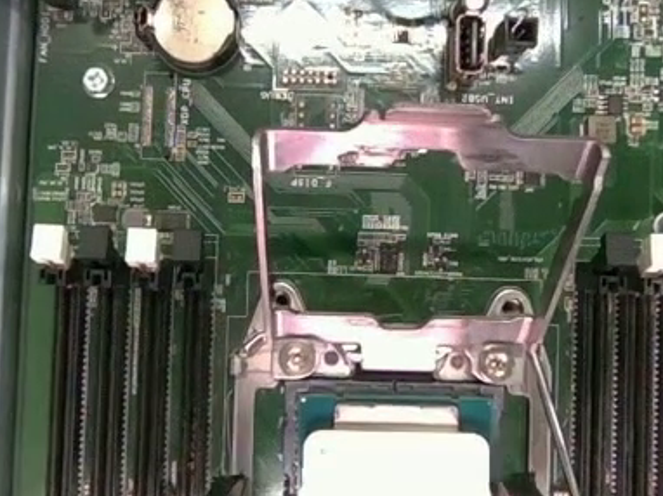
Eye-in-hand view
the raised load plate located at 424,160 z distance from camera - 16.9 centimetres
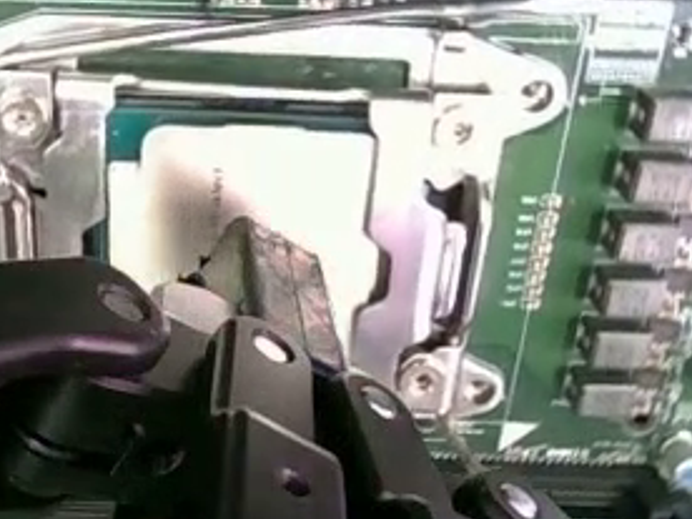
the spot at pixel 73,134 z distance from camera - 15.7 centimetres
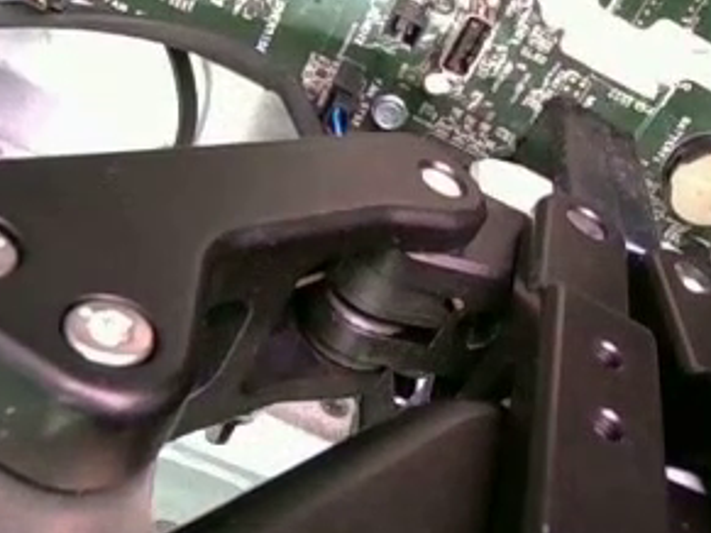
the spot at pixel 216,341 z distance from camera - 10.3 centimetres
